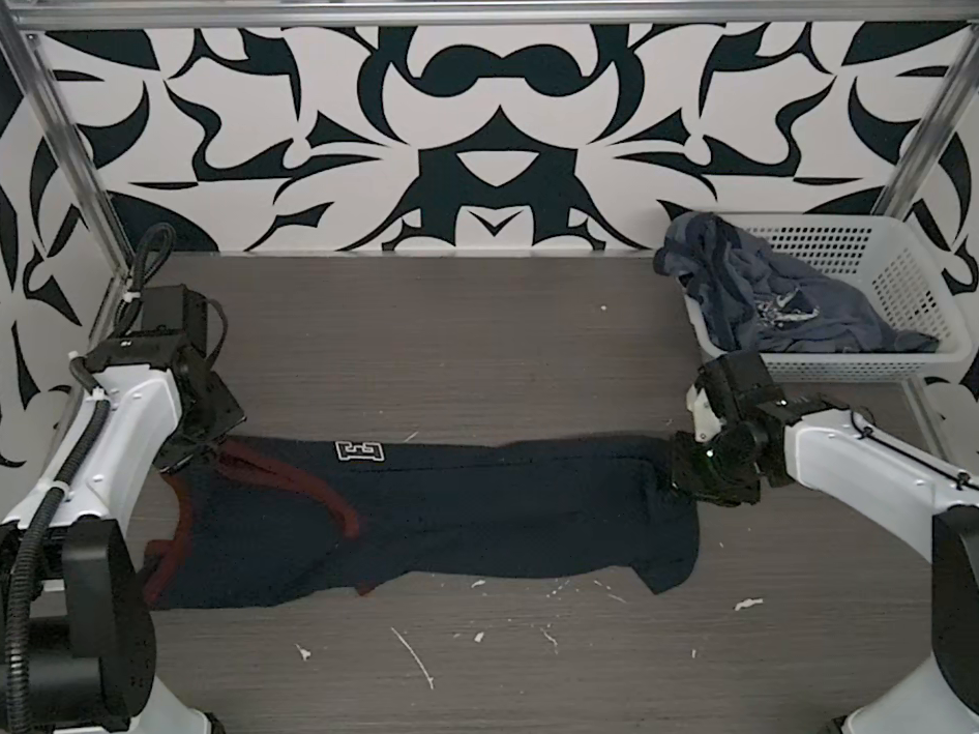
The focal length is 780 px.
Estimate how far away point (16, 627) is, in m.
0.397
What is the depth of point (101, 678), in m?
0.457
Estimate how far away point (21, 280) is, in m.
1.017
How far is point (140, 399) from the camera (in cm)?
58.7
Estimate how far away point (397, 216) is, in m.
1.230
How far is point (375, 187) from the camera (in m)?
1.190
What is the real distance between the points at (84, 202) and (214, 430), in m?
0.562
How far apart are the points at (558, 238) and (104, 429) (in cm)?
85.3
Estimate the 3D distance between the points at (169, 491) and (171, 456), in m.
0.160
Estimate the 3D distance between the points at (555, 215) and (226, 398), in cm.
61.8
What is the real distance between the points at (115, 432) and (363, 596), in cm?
43.0
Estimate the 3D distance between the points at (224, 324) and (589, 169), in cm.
62.7
